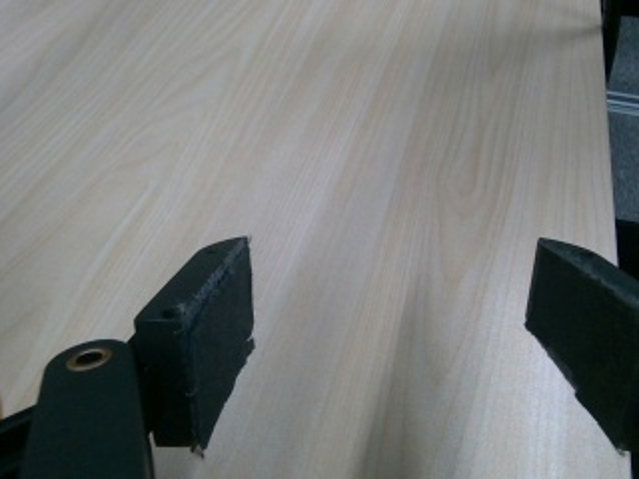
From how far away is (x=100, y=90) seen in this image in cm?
28.6

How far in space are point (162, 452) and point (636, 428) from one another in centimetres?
14.6

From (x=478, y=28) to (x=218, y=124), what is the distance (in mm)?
192

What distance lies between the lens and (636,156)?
1.042 meters

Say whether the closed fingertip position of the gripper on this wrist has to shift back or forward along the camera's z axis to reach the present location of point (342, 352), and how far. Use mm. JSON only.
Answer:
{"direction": "forward", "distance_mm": 62}

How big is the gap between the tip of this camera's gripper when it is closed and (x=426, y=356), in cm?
7.3

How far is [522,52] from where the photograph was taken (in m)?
0.277

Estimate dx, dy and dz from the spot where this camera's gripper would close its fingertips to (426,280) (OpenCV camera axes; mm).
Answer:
(29, 11, 76)

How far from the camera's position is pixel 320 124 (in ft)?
0.825

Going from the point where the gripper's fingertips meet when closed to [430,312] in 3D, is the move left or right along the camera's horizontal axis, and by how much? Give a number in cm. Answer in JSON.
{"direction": "right", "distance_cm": 2.8}

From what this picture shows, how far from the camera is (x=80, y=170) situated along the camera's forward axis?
9.65 inches

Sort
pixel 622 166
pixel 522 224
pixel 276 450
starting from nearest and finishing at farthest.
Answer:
pixel 276 450 → pixel 522 224 → pixel 622 166

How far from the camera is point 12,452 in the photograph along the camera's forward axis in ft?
0.211

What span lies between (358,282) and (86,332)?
11.6 cm

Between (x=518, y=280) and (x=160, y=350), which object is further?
(x=518, y=280)

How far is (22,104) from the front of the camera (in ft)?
0.928

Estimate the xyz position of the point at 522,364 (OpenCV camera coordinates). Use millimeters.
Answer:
(80, 49, 164)

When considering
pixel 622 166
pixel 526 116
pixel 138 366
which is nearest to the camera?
pixel 138 366

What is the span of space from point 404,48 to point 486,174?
121 millimetres

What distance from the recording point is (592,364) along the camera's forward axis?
0.077 metres

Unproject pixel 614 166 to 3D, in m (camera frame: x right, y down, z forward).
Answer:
(0.743, -0.184, 1.032)

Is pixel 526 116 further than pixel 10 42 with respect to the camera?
No

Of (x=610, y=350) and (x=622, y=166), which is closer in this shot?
(x=610, y=350)

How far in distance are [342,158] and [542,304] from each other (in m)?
0.157

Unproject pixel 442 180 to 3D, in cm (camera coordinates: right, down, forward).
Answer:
(6.4, -3.1, 22.1)

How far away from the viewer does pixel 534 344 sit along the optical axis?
0.168m

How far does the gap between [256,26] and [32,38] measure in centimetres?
16.1
